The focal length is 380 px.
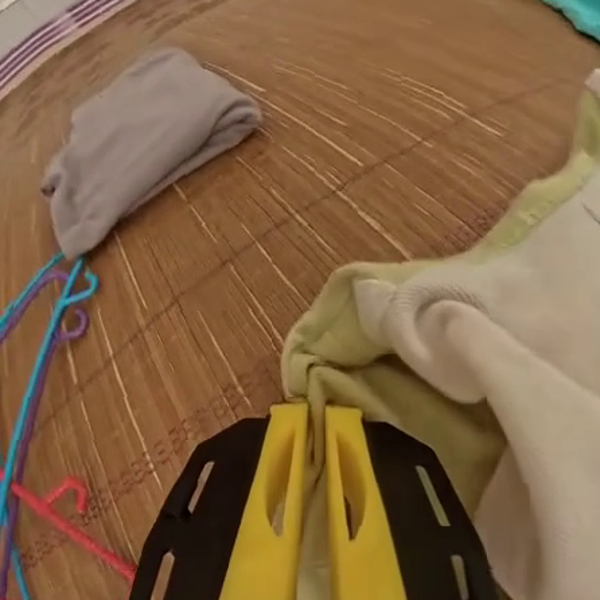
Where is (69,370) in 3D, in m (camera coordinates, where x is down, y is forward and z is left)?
(0.048, 0.284, 0.194)

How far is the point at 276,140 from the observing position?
1.133ft

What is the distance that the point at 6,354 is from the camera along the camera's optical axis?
1.089 ft

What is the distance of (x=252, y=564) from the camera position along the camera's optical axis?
0.204 feet

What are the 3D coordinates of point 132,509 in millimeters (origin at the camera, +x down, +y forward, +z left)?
(127, 204, 111)

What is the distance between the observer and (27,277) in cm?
38.6

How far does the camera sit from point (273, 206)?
11.61 inches

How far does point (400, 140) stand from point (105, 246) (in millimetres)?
277

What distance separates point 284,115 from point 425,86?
13.8 centimetres

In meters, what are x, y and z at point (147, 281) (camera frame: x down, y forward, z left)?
(-0.019, 0.298, 0.122)

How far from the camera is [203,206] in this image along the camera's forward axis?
323mm

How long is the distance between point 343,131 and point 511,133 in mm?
140

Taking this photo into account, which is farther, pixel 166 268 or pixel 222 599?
pixel 166 268

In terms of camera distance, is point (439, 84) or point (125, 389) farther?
point (439, 84)

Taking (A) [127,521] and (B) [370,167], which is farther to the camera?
(B) [370,167]

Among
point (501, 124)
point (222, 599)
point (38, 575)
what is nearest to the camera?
point (222, 599)

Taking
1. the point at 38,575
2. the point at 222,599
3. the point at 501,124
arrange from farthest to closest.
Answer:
1. the point at 501,124
2. the point at 38,575
3. the point at 222,599

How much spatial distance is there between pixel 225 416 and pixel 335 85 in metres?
0.346

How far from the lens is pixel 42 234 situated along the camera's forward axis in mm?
422

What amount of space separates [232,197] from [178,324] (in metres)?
0.119

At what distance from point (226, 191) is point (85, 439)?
0.745 ft

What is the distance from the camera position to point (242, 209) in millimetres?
305

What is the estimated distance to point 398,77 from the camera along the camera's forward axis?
361 mm
